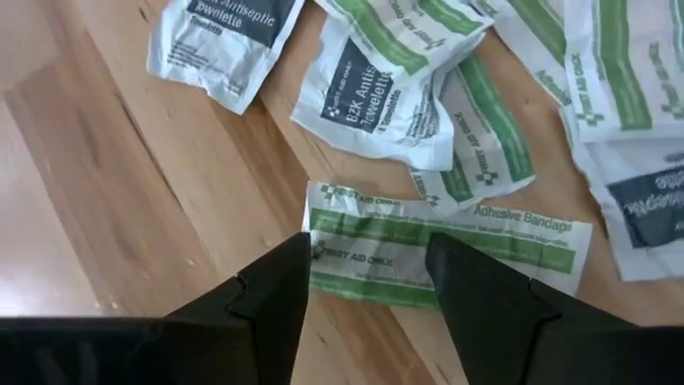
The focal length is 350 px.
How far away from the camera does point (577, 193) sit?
10.3 centimetres

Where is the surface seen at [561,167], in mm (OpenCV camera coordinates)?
(65, -8, 104)

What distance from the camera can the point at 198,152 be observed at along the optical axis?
0.123 m

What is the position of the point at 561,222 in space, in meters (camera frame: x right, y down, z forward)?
(0.065, 0.008, 0.102)

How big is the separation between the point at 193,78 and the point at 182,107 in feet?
0.039

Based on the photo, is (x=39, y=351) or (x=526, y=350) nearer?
(x=39, y=351)

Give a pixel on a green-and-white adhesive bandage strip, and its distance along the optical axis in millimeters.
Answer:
(502,242), 105 millimeters

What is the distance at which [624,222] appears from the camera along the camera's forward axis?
3.84 inches

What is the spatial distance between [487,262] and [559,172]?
0.141ft

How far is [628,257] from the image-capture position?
0.098 metres

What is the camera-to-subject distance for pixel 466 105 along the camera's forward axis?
0.346 ft

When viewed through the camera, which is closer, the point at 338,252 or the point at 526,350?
the point at 526,350

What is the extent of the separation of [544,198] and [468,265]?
0.130 ft

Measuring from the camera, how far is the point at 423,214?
0.108 meters

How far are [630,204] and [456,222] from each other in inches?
1.87

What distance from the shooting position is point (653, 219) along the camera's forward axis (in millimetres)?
96

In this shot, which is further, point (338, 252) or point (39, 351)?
point (338, 252)

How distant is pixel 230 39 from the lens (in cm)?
11.8
